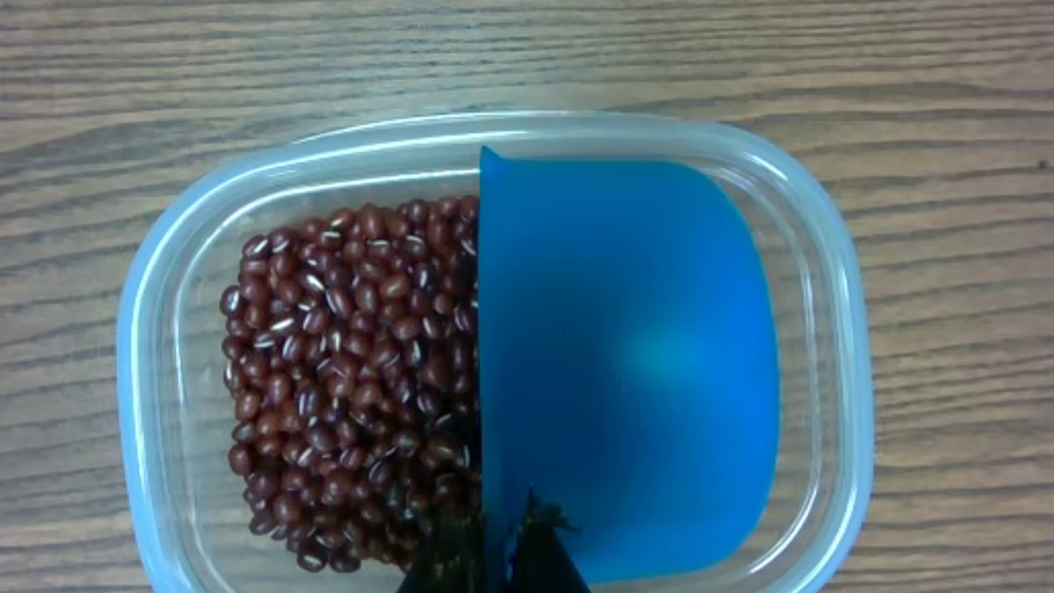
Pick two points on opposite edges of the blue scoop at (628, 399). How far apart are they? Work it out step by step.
Actual span ≈ 8.1 cm
Edges: (628, 161), (628, 577)
Span in the image = 577 − 161 = 416 px
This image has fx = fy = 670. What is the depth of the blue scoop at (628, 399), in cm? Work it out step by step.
Depth = focal length × actual span / span in the image = 670 × 8.1 / 416 = 13.0 cm
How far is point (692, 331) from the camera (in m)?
0.121
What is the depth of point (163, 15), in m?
0.201
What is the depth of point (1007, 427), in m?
0.231
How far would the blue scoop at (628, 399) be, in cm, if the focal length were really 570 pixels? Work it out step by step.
Depth = focal length × actual span / span in the image = 570 × 8.1 / 416 = 11.1 cm
